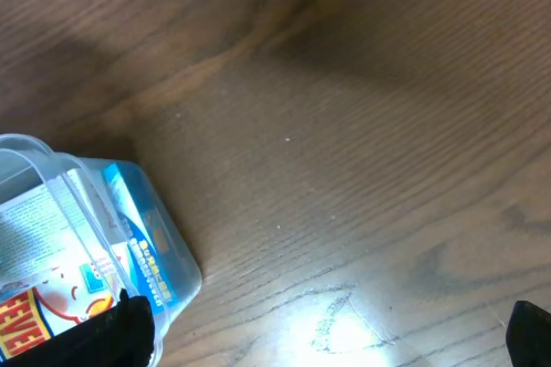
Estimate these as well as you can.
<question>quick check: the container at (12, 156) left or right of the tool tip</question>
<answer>I'd say left.</answer>
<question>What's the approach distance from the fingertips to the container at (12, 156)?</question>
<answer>Around 90 mm to go.</answer>
